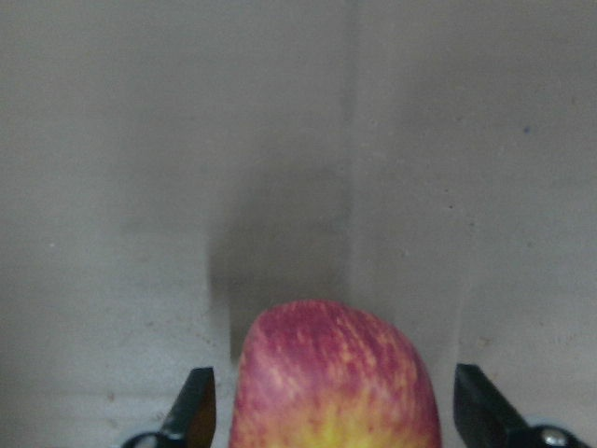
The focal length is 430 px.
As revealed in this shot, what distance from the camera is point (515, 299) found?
0.156m

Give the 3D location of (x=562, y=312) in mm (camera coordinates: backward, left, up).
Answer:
(-157, -96, -32)

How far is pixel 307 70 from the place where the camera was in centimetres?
14.8

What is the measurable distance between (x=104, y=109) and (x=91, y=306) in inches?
2.78

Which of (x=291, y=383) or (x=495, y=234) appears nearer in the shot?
(x=291, y=383)

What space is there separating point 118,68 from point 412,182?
109 mm

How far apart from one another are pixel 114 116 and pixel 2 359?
100 mm

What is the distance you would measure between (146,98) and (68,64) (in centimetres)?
2.9

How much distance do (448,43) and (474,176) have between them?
46mm

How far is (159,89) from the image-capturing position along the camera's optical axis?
149mm

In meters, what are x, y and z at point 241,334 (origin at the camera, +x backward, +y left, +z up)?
(-0.158, 0.021, -0.040)

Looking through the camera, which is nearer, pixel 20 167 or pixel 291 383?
pixel 291 383

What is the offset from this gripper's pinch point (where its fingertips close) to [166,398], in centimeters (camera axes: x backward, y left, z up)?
(0.0, 6.2, -0.6)

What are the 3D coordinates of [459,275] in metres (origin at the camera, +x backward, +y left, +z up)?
(-0.155, -0.057, -0.018)

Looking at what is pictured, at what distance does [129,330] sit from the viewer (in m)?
0.158

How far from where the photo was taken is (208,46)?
0.483 ft

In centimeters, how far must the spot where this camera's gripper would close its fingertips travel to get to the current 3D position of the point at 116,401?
8.1

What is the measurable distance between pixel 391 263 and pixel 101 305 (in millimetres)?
106

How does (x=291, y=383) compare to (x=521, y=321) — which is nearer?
(x=291, y=383)

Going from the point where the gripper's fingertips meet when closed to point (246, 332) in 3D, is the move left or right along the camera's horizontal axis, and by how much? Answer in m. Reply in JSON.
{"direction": "left", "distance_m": 0.031}

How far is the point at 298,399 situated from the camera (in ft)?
0.340

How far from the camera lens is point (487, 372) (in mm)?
159

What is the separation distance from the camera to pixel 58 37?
0.147 meters

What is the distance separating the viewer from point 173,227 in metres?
0.154
